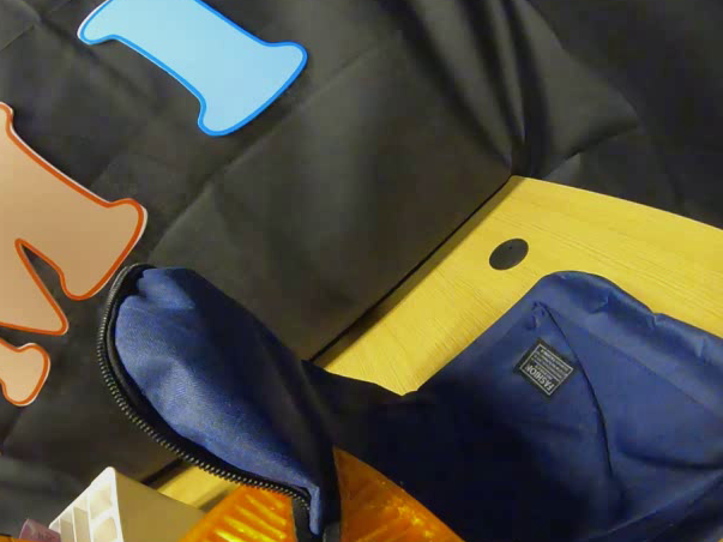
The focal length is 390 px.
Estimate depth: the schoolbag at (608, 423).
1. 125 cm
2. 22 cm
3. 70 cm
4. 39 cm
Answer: 2. 22 cm
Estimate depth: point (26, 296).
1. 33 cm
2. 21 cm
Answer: 1. 33 cm
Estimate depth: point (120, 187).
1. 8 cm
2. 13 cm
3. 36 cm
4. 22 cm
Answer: 3. 36 cm
